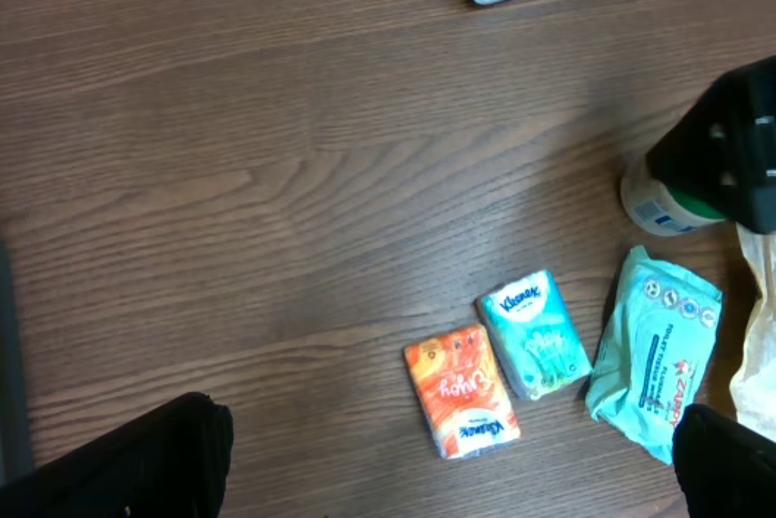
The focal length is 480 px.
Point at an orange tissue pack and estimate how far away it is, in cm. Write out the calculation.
Pixel: (452, 363)
Edges: (442, 336), (482, 451)
Span in the image = √((482 - 442)² + (451 - 336)²) = 122 px
Actual span ≈ 7.4 cm
Depth = focal length · actual span / span in the image = 480 · 7.4 / 122 = 29.1 cm
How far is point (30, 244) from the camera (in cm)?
30.9
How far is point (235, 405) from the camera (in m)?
0.307
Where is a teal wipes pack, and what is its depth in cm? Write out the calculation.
Pixel: (657, 341)
Edges: (623, 431), (682, 267)
Span in the image = √((682 - 623)² + (431 - 267)²) = 174 px
Actual span ≈ 11.8 cm
Depth = focal length · actual span / span in the image = 480 · 11.8 / 174 = 32.6 cm
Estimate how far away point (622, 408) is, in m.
0.302
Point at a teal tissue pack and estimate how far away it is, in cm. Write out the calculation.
Pixel: (524, 311)
Edges: (512, 284), (557, 389)
Span in the image = √((557 - 512)² + (389 - 284)²) = 114 px
Actual span ≈ 7.2 cm
Depth = focal length · actual span / span in the image = 480 · 7.2 / 114 = 30.3 cm
